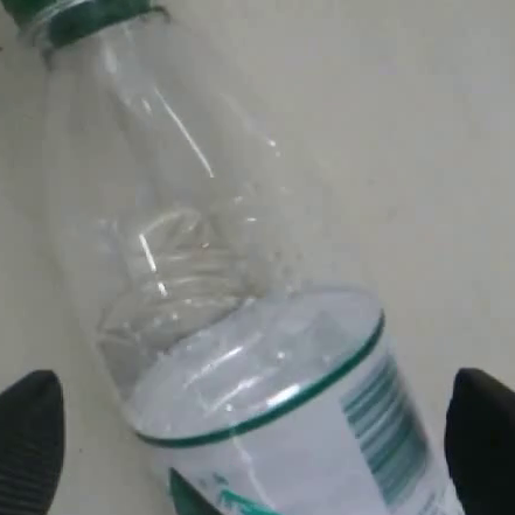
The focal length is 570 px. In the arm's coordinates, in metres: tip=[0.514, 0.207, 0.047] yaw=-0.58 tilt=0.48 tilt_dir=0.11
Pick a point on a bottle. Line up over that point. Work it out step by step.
Bottle: pixel (243, 349)
Going straight down, the gripper lands at: (261, 409)
Offset right in the image ≈ -0.005 m
Offset up in the image ≈ 0.013 m
Image right, in the arm's axes = (cos(yaw), sin(yaw)) = (cos(-0.58), sin(-0.58)) = (0.836, -0.548)
Image up, in the arm's axes = (-sin(yaw), cos(yaw)) = (0.548, 0.836)
Move = offset right × image right + offset up × image up = -0.005 × (0.836, -0.548) + 0.013 × (0.548, 0.836) = (0.003, 0.014) m
New position = tip + move = (0.514, 0.207) + (0.003, 0.014) = (0.517, 0.221) m
Distance to move = √(0.003² + 0.014²) = 0.014 m
Already lined up (within 0.02 m)? 0.014 < 0.02, so yes
